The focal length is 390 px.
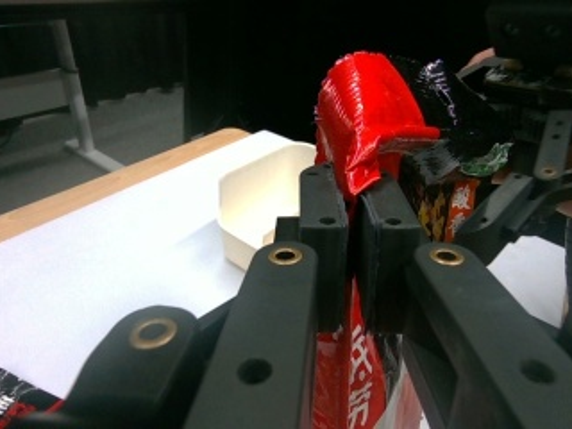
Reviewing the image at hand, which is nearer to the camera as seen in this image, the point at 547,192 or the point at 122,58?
the point at 547,192

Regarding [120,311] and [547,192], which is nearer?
[547,192]

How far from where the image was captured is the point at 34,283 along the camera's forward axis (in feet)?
1.227

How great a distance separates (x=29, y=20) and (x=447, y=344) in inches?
52.18

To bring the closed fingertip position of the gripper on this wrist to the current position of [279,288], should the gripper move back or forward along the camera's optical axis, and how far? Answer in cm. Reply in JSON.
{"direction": "back", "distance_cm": 4.1}

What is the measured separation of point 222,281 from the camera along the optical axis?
0.392m

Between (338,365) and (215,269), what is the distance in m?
0.318

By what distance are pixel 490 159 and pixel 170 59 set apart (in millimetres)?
2790

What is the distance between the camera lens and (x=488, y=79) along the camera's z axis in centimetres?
19.6

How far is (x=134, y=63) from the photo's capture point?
7.965ft

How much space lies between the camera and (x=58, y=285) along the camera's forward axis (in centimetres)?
37.5

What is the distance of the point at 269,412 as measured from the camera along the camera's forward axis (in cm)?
4.5

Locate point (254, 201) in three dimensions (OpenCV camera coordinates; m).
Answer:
(-0.034, -0.015, 0.440)

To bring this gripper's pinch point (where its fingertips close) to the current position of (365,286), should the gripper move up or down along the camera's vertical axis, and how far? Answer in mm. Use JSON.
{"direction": "down", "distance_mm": 20}

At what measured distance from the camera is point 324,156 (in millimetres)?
119

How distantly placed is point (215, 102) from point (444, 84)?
1563 millimetres

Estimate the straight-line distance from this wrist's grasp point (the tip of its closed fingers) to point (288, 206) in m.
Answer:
0.382

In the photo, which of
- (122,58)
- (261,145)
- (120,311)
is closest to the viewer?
(120,311)

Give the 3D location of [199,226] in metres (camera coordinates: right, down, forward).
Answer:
(-0.100, 0.013, 0.461)

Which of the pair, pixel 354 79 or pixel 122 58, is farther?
pixel 122 58

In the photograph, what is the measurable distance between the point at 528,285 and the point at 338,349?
41.4 centimetres

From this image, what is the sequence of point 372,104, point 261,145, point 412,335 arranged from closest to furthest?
point 412,335 → point 372,104 → point 261,145

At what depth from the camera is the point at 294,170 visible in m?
0.468

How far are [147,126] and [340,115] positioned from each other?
7.554ft

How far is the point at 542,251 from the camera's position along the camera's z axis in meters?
0.470

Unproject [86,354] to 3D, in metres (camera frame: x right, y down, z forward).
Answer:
(-0.156, 0.110, 0.317)

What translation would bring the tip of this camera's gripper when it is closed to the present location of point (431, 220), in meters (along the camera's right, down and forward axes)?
(0.035, 0.007, 0.020)
